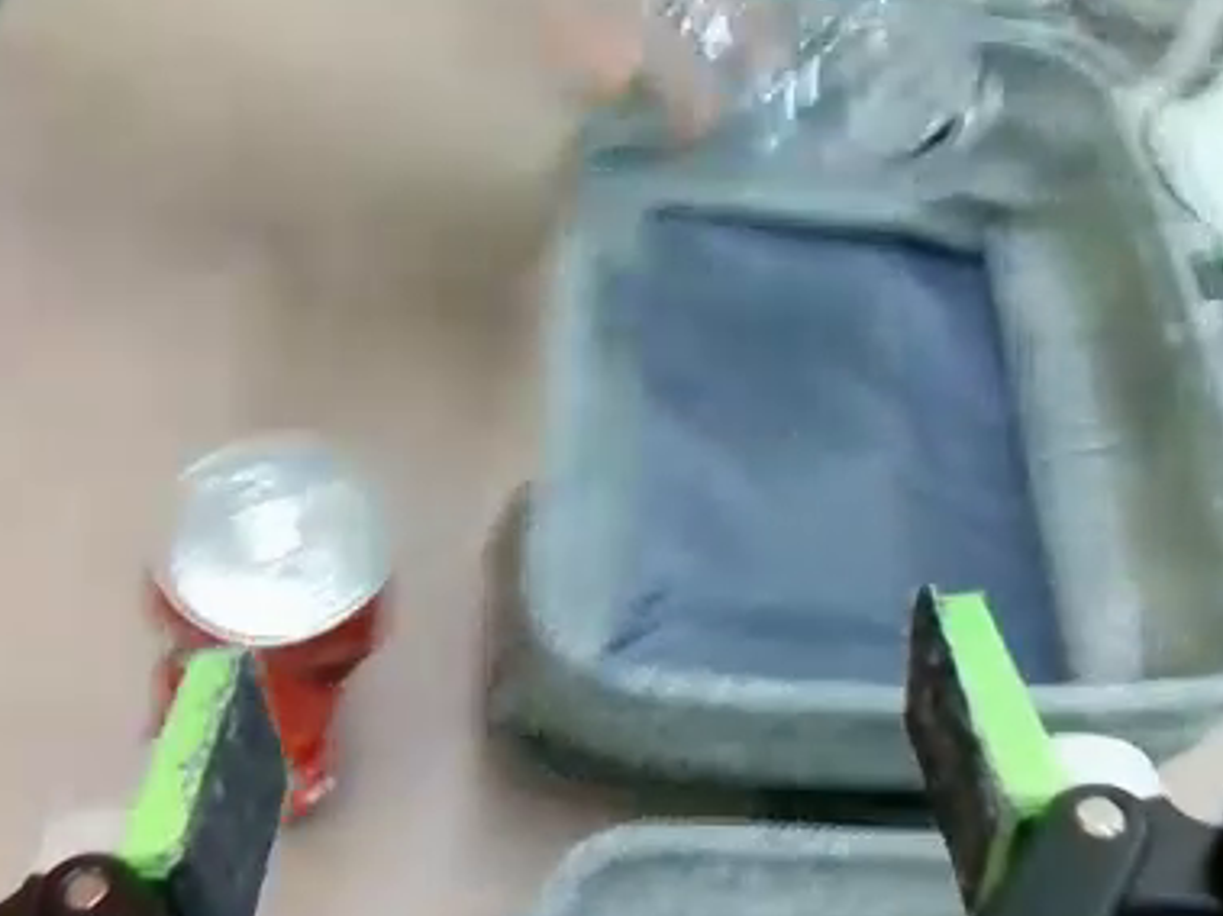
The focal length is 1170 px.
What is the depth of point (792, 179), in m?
0.496
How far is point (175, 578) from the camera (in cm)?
24.1
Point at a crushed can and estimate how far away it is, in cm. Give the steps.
Location: (269, 569)
Endpoints: (152, 589), (371, 647)
Size in the image = √((371 - 152)² + (647 - 589)²) = 227 px
Actual size ≈ 5.1 cm
Depth = focal length · actual size / size in the image = 1170 · 5.1 / 227 = 26.3 cm
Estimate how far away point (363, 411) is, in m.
0.424
